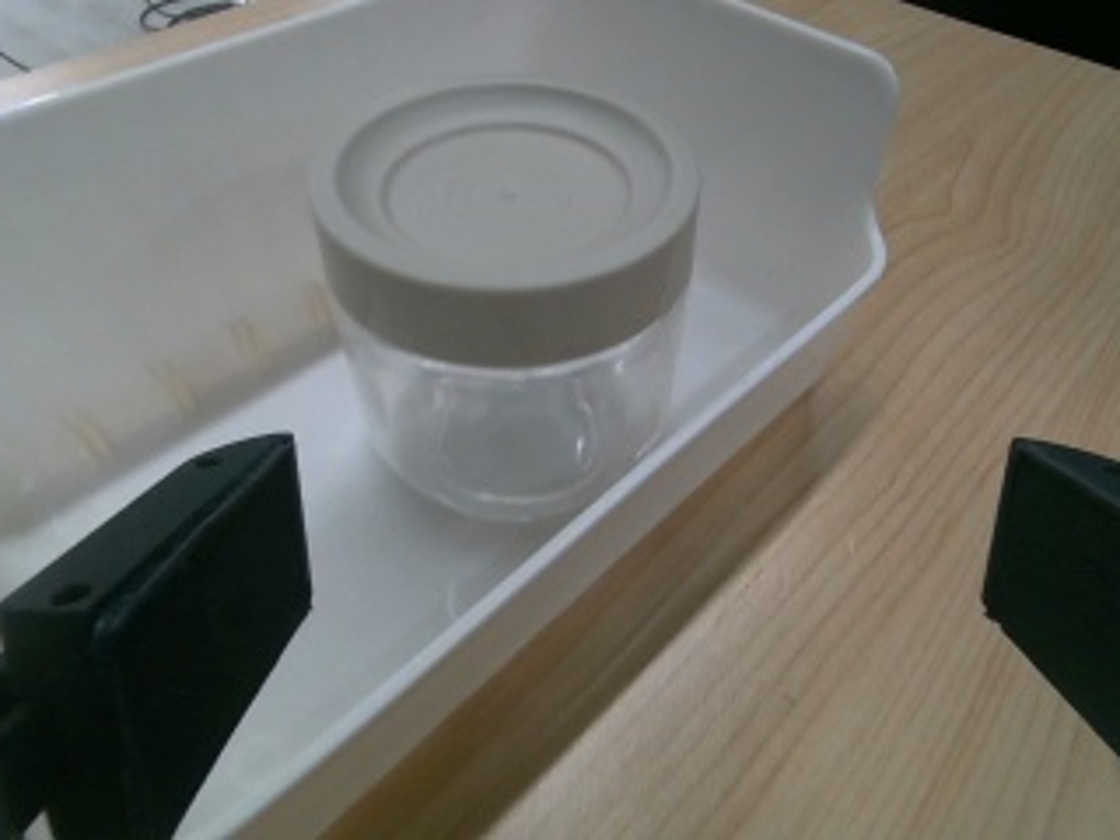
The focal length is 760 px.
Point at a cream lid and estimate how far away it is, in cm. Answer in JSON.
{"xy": [505, 194], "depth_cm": 15.8}
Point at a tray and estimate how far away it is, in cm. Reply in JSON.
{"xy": [89, 330], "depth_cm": 19.3}
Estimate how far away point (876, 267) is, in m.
0.197
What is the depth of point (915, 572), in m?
0.198
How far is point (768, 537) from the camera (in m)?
0.204
